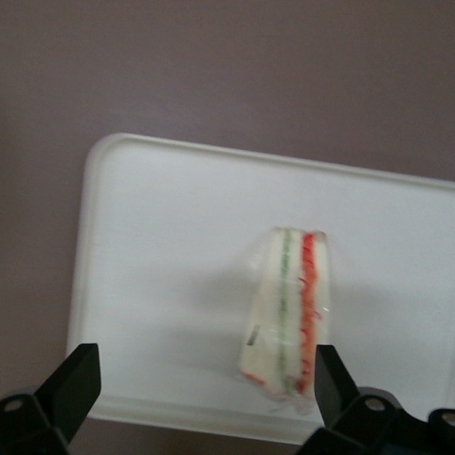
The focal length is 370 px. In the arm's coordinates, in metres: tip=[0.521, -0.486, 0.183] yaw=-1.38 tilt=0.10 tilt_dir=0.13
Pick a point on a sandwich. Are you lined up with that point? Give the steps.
Sandwich: at (289, 318)
Going straight down, the gripper lands at: (222, 276)
Offset right in the picture ≈ 0.063 m
Offset up in the picture ≈ -0.040 m
Picture right, in the arm's axes = (cos(yaw), sin(yaw)) = (cos(-1.38), sin(-1.38)) = (0.190, -0.982)
Picture up, in the arm's axes = (-sin(yaw), cos(yaw)) = (0.982, 0.190)
Move = offset right · picture right + offset up · picture up = 0.063 · (0.190, -0.982) + (-0.040) · (0.982, 0.190) = (-0.027, -0.069) m
New position = tip + move = (0.521, -0.486) + (-0.027, -0.069) = (0.494, -0.555) m
Distance to move = √((-0.027)² + (-0.069)²) = 0.074 m
Lined up (within 0.02 m)? 0.074 ≥ 0.02, so no
